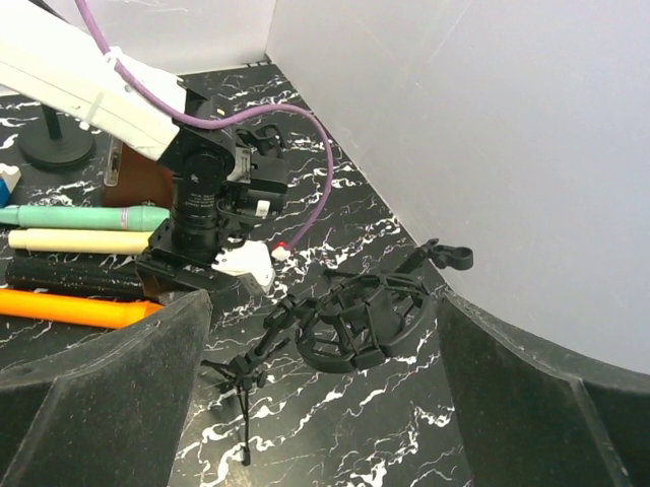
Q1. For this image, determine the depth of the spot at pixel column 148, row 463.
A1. 0.099 m

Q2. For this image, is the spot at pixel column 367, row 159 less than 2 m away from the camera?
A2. yep

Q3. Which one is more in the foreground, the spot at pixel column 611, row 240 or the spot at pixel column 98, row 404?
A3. the spot at pixel column 98, row 404

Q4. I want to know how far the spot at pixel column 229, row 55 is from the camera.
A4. 0.953 m

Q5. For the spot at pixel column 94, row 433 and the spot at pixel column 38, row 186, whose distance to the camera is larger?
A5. the spot at pixel column 38, row 186

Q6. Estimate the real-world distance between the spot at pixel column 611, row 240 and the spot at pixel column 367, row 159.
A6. 0.479 m

